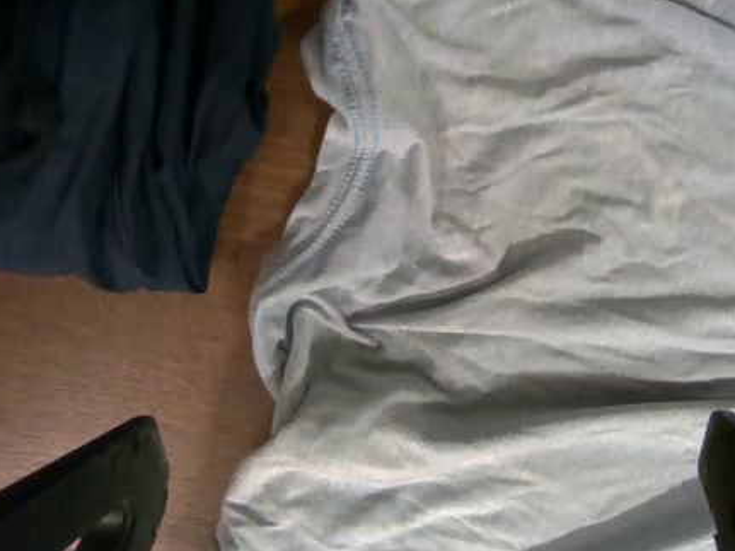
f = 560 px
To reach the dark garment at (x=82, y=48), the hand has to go left.
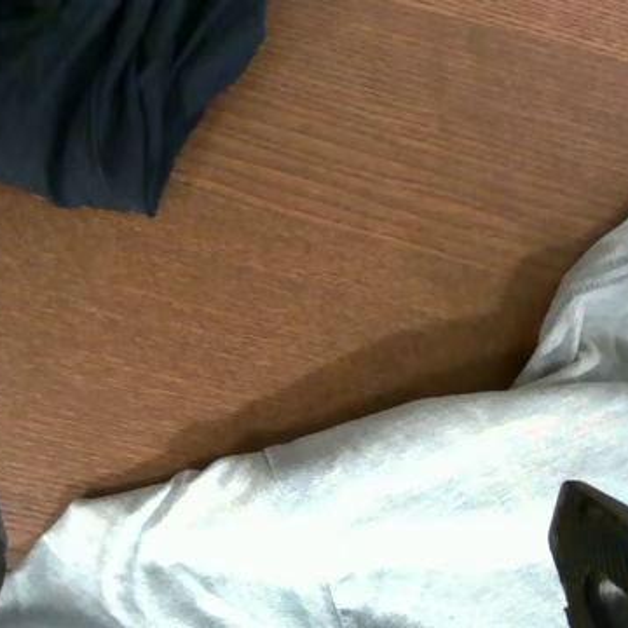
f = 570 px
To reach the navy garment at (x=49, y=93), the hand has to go left.
